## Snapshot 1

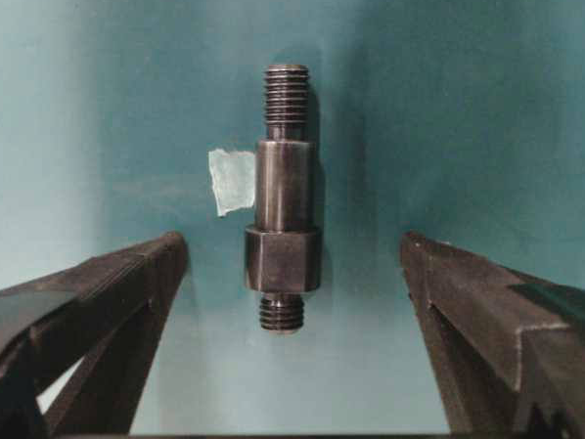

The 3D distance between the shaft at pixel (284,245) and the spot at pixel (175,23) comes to 2 inches.
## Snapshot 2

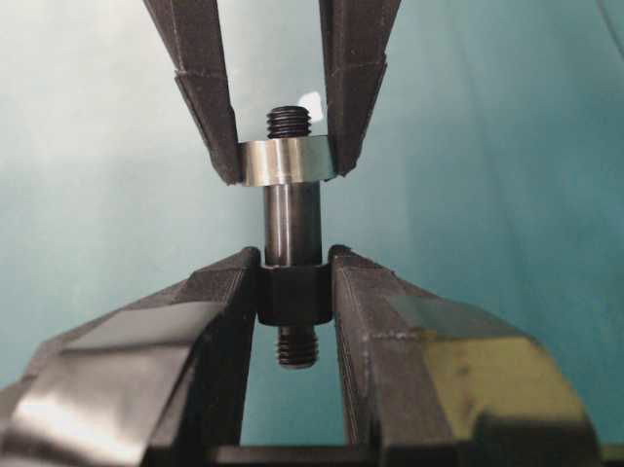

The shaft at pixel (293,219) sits 6 inches from the camera.
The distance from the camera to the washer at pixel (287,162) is 6 inches.
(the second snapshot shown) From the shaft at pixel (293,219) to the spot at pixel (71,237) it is 6 inches.
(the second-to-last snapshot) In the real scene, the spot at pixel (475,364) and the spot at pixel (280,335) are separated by 2 inches, point to point.
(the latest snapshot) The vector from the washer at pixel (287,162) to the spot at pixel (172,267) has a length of 5 inches.
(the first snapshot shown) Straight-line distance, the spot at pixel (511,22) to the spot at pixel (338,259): 3 inches.
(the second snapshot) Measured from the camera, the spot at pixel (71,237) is 11 inches away.
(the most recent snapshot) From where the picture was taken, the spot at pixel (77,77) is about 12 inches away.
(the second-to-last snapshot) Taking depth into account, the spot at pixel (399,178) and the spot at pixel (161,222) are 2 inches apart.
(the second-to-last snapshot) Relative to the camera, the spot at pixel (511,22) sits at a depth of 6 inches.
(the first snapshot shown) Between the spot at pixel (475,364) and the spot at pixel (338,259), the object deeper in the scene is the spot at pixel (338,259).
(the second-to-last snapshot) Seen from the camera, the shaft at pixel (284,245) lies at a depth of 6 inches.
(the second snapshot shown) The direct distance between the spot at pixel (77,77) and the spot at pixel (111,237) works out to 4 inches.
